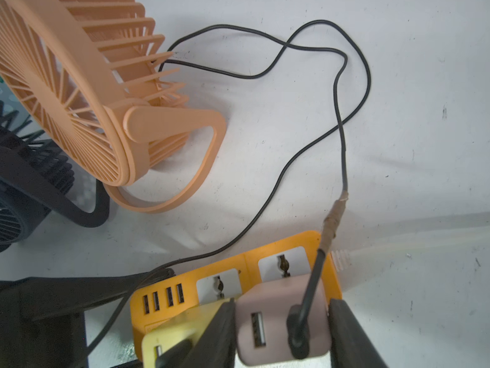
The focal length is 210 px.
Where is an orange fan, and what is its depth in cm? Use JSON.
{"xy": [61, 79], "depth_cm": 11.7}
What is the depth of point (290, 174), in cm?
19.8
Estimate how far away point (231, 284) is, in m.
0.153
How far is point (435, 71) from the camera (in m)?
0.190
